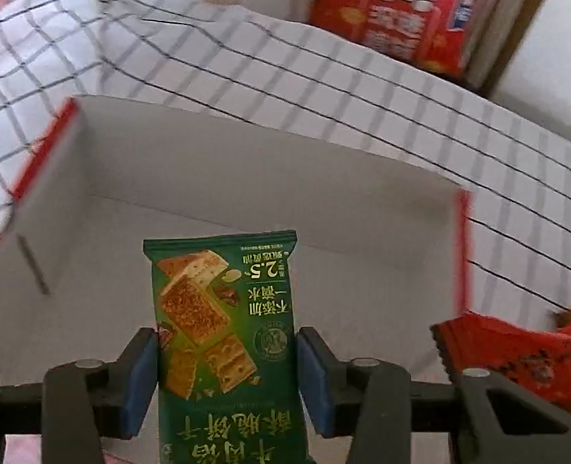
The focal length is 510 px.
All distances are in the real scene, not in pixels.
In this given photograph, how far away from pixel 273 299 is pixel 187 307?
0.087ft

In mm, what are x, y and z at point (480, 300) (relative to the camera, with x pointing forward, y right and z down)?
(401, 164, 58)

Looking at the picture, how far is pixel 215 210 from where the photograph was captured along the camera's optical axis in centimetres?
38.5

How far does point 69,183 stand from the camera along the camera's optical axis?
0.334 m

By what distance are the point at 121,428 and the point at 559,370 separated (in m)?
0.140

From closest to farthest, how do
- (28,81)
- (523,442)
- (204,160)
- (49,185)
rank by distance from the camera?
(523,442) < (49,185) < (204,160) < (28,81)

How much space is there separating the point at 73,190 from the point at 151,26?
0.847 ft

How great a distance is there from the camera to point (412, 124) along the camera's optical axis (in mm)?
506

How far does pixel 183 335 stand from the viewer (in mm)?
149

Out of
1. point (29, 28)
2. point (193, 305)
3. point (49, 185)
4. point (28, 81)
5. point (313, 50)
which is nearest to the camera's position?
point (193, 305)

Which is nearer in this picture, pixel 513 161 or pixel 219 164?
pixel 219 164

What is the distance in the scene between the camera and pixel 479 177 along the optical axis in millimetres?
479

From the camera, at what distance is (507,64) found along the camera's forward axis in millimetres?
1013

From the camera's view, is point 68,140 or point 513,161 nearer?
point 68,140

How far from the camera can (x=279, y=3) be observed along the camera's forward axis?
2.532 feet

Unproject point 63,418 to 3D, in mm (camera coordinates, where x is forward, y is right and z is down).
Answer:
(75, -36, 32)

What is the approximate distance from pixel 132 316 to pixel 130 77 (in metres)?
0.265

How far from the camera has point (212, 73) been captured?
50.5 cm

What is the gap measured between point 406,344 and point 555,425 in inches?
11.67

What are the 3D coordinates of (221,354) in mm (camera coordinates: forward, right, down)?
(148, -19, 37)

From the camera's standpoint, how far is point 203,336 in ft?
0.491

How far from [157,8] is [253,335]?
524 mm

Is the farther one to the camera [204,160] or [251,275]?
[204,160]
